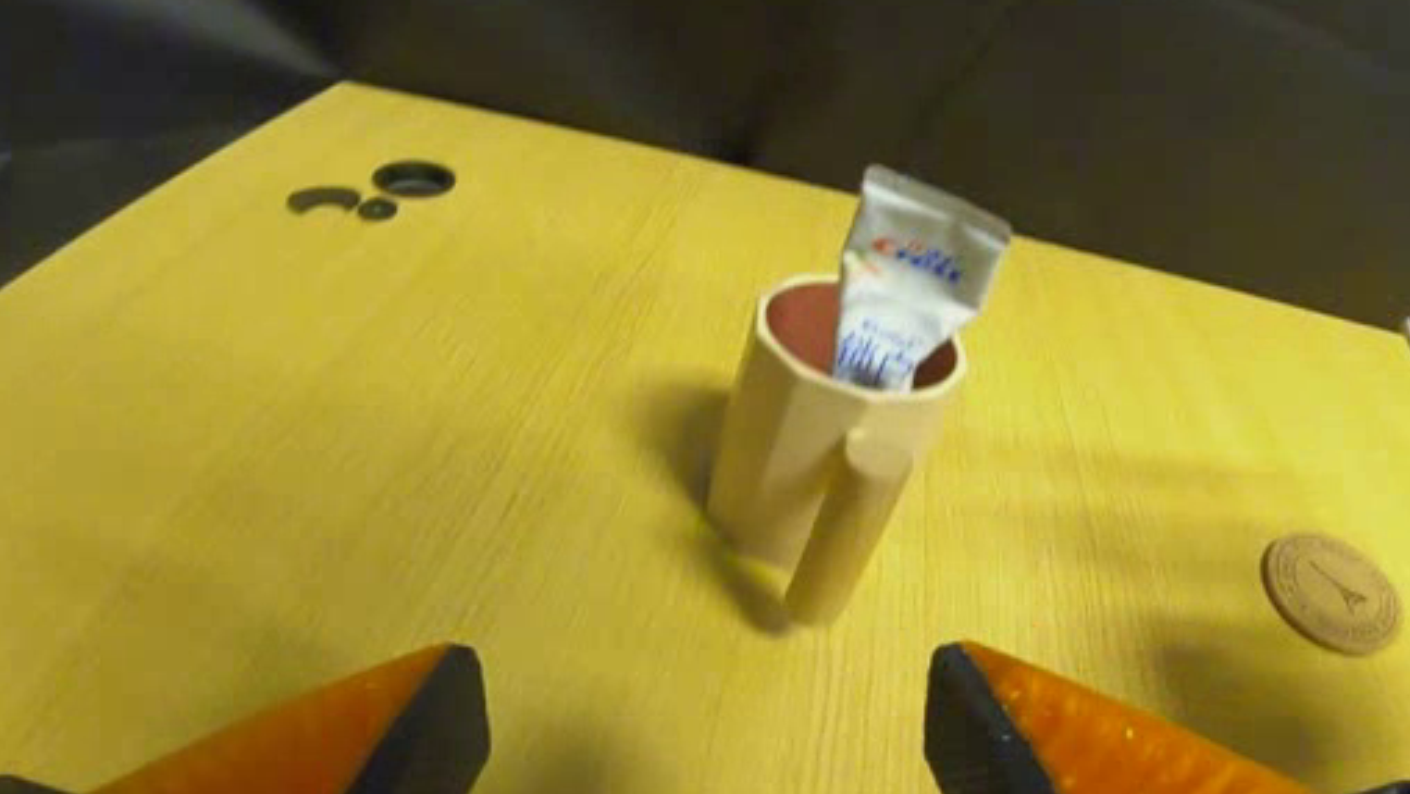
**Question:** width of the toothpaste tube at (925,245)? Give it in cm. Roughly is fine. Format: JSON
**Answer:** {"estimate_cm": 4}

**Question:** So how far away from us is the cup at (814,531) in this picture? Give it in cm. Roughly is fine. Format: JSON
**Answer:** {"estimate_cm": 25}

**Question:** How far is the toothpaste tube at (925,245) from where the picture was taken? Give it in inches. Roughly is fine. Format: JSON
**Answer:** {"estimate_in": 10}

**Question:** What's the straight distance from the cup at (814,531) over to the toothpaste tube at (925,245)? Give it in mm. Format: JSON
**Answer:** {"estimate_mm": 102}

